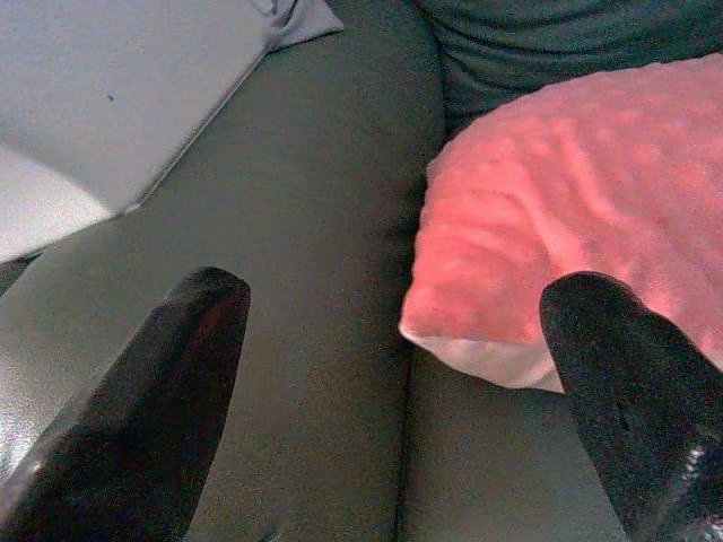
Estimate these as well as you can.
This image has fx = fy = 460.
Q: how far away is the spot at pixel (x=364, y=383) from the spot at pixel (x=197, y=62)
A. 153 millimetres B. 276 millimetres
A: B. 276 millimetres
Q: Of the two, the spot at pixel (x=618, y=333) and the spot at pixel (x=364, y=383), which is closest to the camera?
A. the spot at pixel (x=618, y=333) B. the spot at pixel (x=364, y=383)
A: A. the spot at pixel (x=618, y=333)
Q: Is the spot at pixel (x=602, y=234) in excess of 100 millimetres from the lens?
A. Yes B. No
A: A. Yes
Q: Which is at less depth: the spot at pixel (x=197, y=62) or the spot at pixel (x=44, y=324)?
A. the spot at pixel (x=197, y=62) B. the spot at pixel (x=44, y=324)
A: B. the spot at pixel (x=44, y=324)
